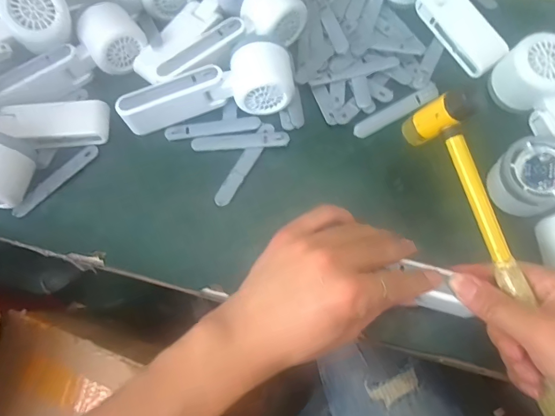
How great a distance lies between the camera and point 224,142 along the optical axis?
39.9 centimetres

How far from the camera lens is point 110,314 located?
644 millimetres

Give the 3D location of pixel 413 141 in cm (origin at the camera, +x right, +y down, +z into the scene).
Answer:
(10.8, -5.3, 32.3)

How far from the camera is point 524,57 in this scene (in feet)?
1.183

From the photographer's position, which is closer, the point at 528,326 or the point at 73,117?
the point at 528,326

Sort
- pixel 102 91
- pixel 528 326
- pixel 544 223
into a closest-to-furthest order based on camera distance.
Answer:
pixel 528 326, pixel 544 223, pixel 102 91

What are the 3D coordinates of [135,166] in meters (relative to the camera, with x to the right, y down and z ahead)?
(-0.139, -0.040, 0.398)

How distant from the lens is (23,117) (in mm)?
386

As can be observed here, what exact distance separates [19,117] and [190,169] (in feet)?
0.548

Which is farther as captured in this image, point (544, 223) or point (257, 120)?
point (257, 120)

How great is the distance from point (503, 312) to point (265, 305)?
0.524 feet

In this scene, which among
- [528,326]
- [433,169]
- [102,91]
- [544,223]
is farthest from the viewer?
[102,91]

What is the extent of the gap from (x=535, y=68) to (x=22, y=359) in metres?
0.689

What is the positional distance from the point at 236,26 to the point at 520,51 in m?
0.263

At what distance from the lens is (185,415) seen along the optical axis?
0.256 meters

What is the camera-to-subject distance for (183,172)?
1.292 ft

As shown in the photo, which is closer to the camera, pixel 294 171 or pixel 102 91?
pixel 294 171

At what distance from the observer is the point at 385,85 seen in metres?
0.412

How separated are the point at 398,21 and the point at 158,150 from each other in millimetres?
292

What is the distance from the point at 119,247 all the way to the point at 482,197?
0.302m

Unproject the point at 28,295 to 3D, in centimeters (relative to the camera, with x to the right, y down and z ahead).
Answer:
(-57.5, 20.1, 93.8)

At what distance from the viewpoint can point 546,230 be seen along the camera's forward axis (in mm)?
334

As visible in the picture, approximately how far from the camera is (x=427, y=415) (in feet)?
1.299
